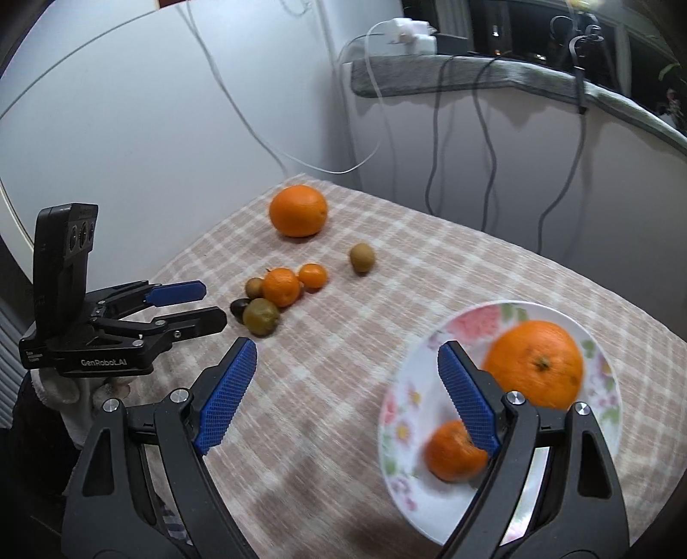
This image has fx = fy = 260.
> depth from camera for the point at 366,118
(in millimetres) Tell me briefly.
In this image, the depth of the point at 366,118 is roughly 483 millimetres.
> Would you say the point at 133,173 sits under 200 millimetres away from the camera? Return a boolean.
false
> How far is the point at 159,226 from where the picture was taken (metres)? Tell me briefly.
Along the camera's viewing axis, the point at 159,226 is 0.331 metres out.
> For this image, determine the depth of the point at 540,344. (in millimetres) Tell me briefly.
From where the picture was taken, the point at 540,344 is about 116 millimetres away.
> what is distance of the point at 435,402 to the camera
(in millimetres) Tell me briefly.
The distance from the camera to the point at 435,402 is 154 millimetres.
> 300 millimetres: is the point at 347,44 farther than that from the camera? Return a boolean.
true
